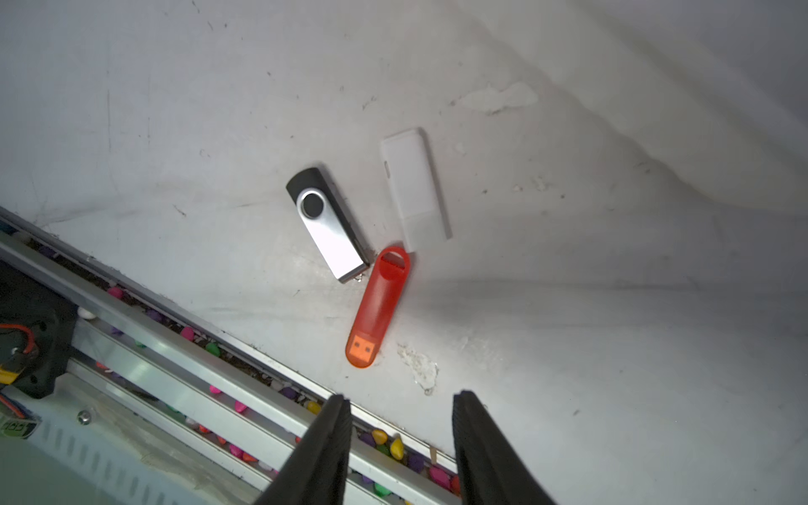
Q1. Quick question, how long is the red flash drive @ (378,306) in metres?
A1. 0.064

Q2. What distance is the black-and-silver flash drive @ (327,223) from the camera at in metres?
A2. 0.138

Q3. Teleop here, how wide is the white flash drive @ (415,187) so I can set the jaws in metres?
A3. 0.023

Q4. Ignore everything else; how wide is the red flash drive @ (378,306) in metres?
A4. 0.017

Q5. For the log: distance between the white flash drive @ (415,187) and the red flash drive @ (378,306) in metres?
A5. 0.057

